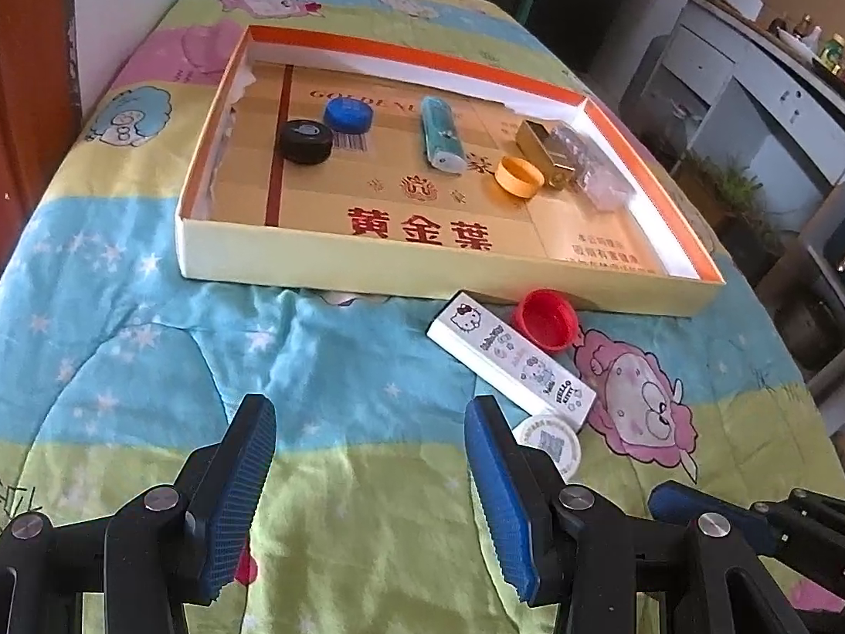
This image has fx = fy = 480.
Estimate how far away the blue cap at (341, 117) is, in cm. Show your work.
True span ~ 3.1 cm
Endpoints: (323, 117), (373, 117)
Span in pixels = 373 - 323 = 50 px
Depth = focal length * true span / span in pixels = 480 * 3.1 / 50 = 29.8 cm
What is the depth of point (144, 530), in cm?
6.5
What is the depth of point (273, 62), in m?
0.337
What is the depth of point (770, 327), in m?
0.279
